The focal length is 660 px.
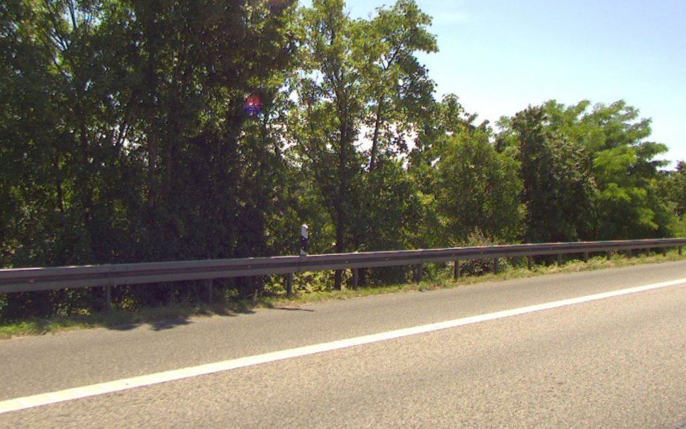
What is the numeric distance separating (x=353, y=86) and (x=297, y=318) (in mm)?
11057

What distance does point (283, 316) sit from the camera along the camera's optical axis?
9.71 m

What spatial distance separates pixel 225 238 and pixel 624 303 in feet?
26.5

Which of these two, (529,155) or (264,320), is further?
(529,155)

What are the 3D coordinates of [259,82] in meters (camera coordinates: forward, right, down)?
(16.64, -2.15, -3.23)

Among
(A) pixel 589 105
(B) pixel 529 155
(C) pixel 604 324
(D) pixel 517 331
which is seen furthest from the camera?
(A) pixel 589 105

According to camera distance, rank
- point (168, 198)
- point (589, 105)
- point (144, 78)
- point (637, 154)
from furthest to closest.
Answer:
point (589, 105), point (637, 154), point (168, 198), point (144, 78)

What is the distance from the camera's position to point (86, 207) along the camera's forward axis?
1353cm

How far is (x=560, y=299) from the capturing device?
1260 centimetres

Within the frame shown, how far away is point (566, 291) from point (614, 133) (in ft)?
90.3

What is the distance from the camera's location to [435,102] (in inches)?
811

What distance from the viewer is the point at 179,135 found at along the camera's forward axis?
14.2 m

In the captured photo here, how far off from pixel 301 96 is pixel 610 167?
22342 mm

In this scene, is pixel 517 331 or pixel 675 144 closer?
pixel 517 331

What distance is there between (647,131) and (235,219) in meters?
30.7

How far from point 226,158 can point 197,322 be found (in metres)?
6.58

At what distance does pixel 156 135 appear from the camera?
1324 cm

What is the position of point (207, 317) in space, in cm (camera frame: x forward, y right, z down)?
(959, -203, 148)

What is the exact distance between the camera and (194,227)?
1409cm

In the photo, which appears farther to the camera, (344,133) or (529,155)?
(529,155)

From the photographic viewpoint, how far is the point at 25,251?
36.6 ft

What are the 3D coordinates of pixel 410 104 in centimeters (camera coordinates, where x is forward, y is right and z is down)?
(1879, 178, -294)

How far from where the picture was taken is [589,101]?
39.7 metres
